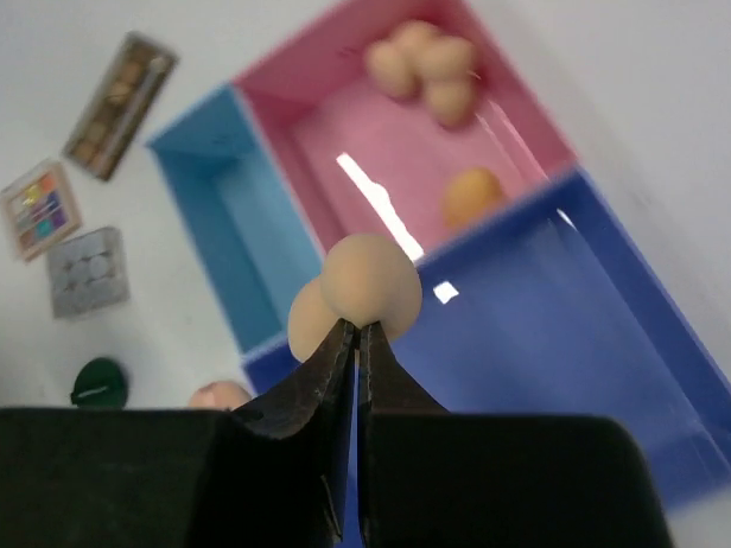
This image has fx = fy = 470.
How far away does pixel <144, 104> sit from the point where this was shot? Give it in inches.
16.1 inches from the camera.
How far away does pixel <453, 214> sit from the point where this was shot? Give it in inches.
11.6 inches from the camera.
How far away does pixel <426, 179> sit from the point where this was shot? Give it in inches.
13.1 inches from the camera.
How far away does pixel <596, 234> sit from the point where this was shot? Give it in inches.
10.6 inches from the camera.
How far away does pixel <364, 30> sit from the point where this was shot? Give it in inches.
12.3 inches from the camera.
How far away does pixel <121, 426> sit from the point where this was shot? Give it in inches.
1.3 inches from the camera.
